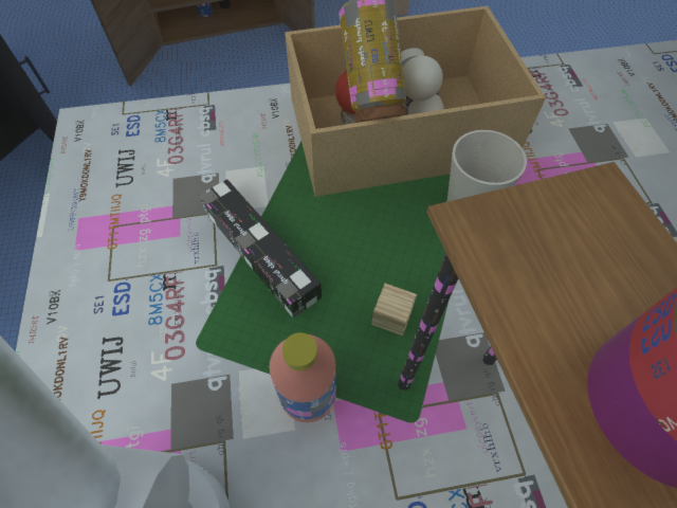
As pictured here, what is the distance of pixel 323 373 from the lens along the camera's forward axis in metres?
0.44

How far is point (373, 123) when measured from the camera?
0.58 m

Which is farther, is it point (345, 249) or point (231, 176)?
point (231, 176)

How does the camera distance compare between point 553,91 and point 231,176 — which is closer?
point 231,176

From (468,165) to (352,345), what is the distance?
28.1 cm

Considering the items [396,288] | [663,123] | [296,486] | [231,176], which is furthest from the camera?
[663,123]

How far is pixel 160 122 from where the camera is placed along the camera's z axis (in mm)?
754

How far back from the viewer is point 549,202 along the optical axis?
295 millimetres

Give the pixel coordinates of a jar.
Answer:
(372, 59)

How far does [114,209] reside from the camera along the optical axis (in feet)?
2.19

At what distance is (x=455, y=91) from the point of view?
2.583ft

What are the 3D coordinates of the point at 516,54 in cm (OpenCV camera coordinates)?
(24.0, -26.8, 65.4)

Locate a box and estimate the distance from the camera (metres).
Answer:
[261,248], 0.588 metres

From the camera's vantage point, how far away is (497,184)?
0.56 m

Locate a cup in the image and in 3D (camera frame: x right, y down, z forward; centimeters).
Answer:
(485, 163), at (19.2, -11.8, 63.6)

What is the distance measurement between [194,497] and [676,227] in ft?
2.22

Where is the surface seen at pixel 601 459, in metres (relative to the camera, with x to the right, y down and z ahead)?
(0.119, 0.093, 0.220)

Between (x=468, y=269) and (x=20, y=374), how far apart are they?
0.22 meters

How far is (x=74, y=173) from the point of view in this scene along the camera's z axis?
0.70 m

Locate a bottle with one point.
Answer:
(304, 377)

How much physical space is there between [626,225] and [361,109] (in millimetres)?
374
